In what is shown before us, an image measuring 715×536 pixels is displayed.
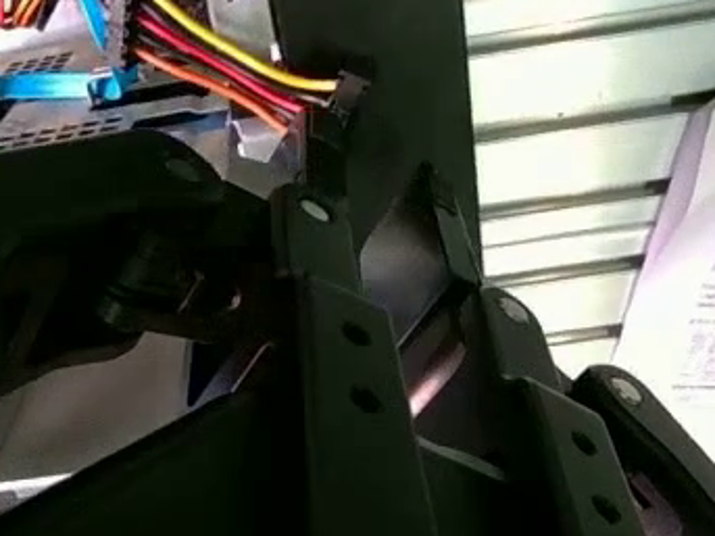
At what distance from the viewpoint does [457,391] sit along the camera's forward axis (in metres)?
0.120

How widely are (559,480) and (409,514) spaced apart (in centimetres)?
2.2

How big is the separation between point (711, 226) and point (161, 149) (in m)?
0.348

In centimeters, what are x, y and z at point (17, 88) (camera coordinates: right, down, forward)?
(-11.1, -5.8, 26.0)

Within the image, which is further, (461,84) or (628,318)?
(628,318)

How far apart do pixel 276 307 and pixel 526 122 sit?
0.947 ft

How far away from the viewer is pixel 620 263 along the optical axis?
1.362 feet

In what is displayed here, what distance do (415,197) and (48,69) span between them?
169 millimetres

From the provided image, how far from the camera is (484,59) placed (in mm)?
351

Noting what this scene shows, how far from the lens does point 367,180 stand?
0.177m

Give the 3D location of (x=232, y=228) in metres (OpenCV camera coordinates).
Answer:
(-0.017, -0.005, 0.113)

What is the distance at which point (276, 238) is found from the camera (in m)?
0.112

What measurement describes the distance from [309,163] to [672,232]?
30.0 centimetres

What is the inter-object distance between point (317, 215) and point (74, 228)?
3.9cm

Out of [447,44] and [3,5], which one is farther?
[3,5]

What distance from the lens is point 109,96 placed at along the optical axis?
249 millimetres

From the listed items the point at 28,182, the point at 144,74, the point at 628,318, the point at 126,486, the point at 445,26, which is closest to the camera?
the point at 126,486

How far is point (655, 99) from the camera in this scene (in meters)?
0.368

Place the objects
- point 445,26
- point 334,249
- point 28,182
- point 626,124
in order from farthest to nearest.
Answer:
point 626,124 → point 445,26 → point 334,249 → point 28,182

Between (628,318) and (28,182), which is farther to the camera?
(628,318)

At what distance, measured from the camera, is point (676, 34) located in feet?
1.154

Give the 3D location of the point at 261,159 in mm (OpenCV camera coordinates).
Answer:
(-21, -24, 179)

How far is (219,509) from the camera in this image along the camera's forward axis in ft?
0.242
